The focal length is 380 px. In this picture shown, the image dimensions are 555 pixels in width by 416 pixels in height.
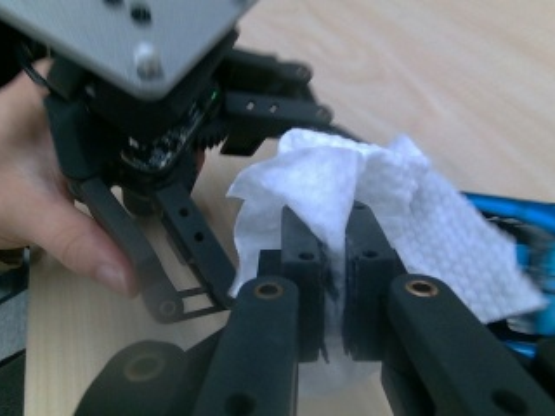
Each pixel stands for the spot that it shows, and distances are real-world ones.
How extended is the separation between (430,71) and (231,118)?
0.140 meters

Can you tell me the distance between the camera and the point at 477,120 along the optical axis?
0.634 feet

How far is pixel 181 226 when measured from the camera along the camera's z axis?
13.2 centimetres

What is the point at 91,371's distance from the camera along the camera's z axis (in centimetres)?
18.8

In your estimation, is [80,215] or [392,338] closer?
[392,338]

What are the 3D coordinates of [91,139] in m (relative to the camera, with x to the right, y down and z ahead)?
(-0.060, -0.022, 0.124)

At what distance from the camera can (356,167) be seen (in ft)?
0.302

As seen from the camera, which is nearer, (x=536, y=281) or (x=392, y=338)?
(x=392, y=338)

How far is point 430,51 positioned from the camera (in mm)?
235

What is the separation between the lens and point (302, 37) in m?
0.291

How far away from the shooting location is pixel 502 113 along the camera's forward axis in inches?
7.49

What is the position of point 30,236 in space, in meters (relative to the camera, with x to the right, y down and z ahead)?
(-0.090, 0.010, 0.140)

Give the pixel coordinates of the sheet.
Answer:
[434,234]

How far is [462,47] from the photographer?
22.7cm

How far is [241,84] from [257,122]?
0.065 ft

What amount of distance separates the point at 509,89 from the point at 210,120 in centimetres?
16.1

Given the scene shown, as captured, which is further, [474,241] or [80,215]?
[80,215]

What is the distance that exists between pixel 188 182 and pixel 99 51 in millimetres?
64
